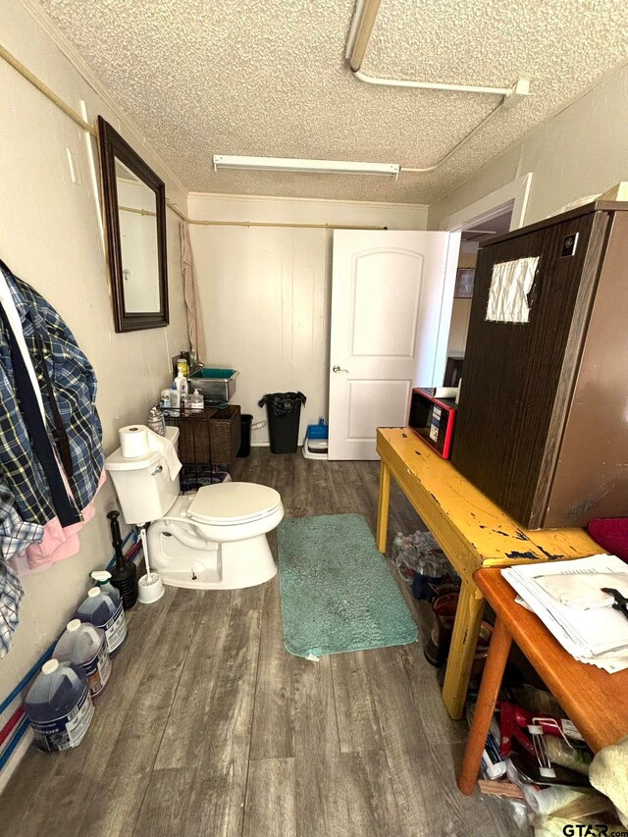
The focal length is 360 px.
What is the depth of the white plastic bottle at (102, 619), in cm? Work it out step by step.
Endpoints: (84, 597), (124, 640)
Physical size ≈ 23.3 cm
Size in pixels = √((124 - 84)² + (640 - 597)²) = 59 px
Depth = focal length · physical size / size in pixels = 360 · 23.3 / 59 = 142.2 cm
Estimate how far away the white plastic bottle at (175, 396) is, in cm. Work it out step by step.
Endpoints: (175, 384), (175, 410)
Physical size ≈ 17.1 cm
Size in pixels = 410 - 384 = 26 px
Depth = focal length · physical size / size in pixels = 360 · 17.1 / 26 = 236.8 cm
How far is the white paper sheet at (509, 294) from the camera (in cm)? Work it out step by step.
Endpoints: (516, 259), (505, 323)
Physical size ≈ 20.9 cm
Size in pixels = √((516 - 505)² + (323 - 259)²) = 65 px
Depth = focal length · physical size / size in pixels = 360 · 20.9 / 65 = 115.8 cm
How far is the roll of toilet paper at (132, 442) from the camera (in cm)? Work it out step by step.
Endpoints: (134, 424), (134, 459)
Physical size ≈ 15.3 cm
Size in pixels = 459 - 424 = 35 px
Depth = focal length · physical size / size in pixels = 360 · 15.3 / 35 = 157.4 cm
